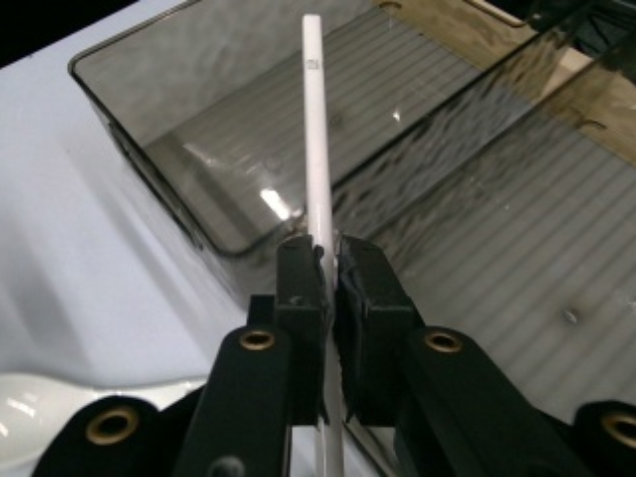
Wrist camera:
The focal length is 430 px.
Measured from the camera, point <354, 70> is 12.7 inches away.
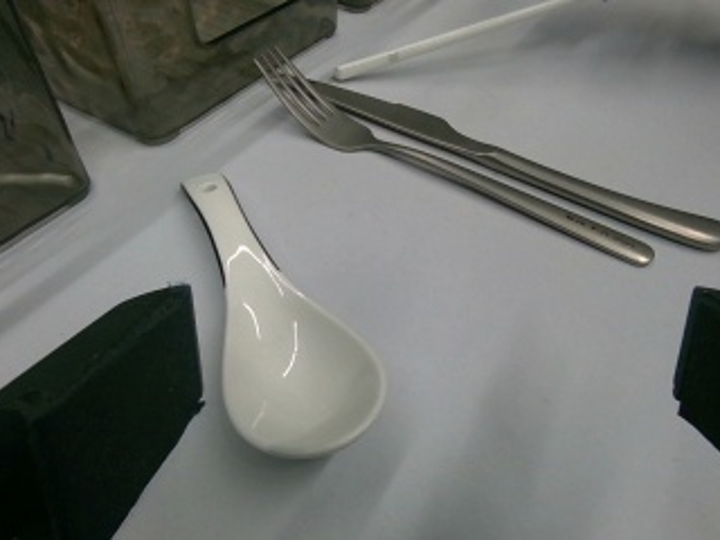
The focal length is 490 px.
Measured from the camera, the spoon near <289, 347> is 6.3 inches away.
